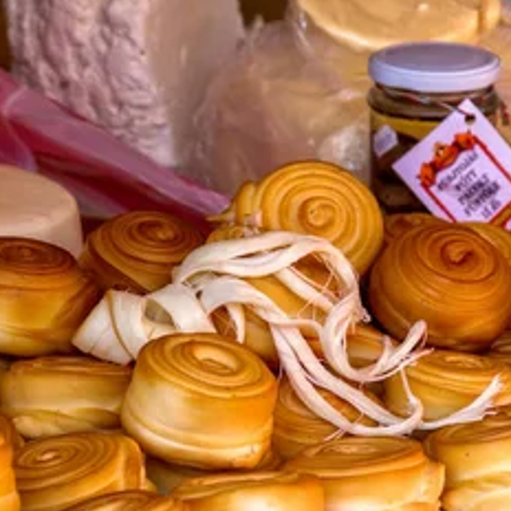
Question: How far does the plastic bag with cheese @ (333, 87) lie from the point of view of this shot? Report lengths in feet.
Answer: 6.3ft.

Question: What's the distance from my viewpoint to the price tag on jar @ (470, 172)? Report lengths in feet.
Answer: 5.8ft.

Question: distance camera the glass jar @ (421, 104)
Report lengths in feet.
Answer: 5.8ft.

